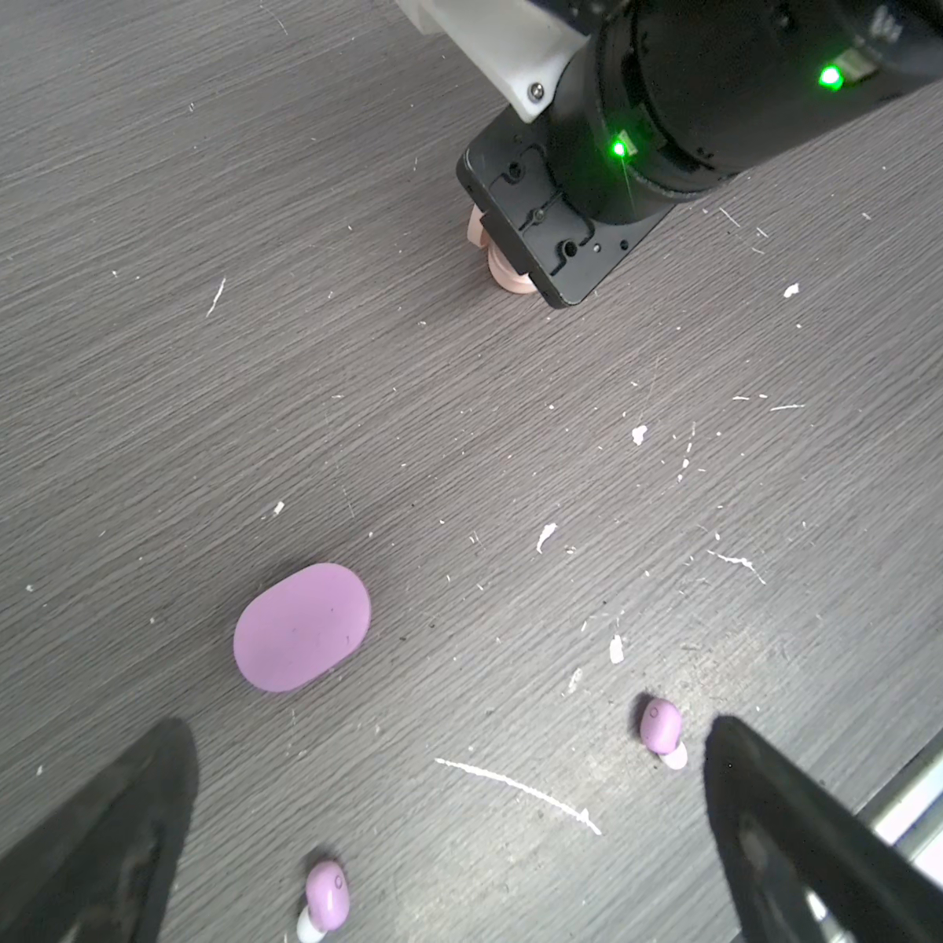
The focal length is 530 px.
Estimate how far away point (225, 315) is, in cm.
28.8
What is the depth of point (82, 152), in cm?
30.9
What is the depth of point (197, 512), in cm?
25.9
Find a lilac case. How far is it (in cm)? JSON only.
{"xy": [303, 627], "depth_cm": 22.5}
